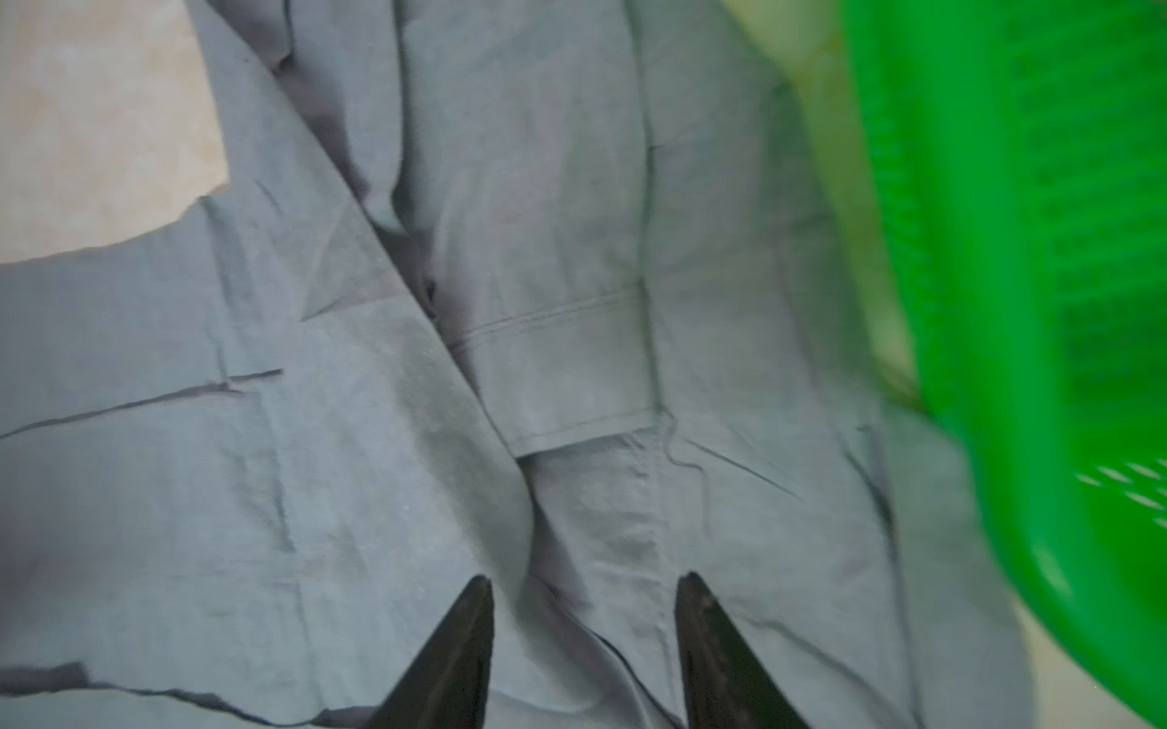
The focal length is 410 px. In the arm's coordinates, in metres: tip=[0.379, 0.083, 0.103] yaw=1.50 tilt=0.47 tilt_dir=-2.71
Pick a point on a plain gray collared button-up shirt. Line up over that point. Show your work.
Plain gray collared button-up shirt: at (442, 442)
Going straight down, the gripper lands at: (623, 474)
Gap right in the picture ≈ -0.073 m
Gap up in the picture ≈ 0.016 m
Picture right, in the arm's axes = (cos(yaw), sin(yaw)) = (cos(1.50), sin(1.50)) = (0.071, 0.997)
Picture up, in the arm's axes = (-sin(yaw), cos(yaw)) = (-0.997, 0.071)
Move = gap right * picture right + gap up * picture up = -0.073 * (0.071, 0.997) + 0.016 * (-0.997, 0.071) = (-0.021, -0.072) m
Target = tip + move = (0.379, 0.083) + (-0.021, -0.072) = (0.358, 0.011) m
Distance to move = sqrt((-0.021)^2 + (-0.072)^2) = 0.075 m
Lined up already (within 0.02 m)? 0.075 >= 0.02, so no
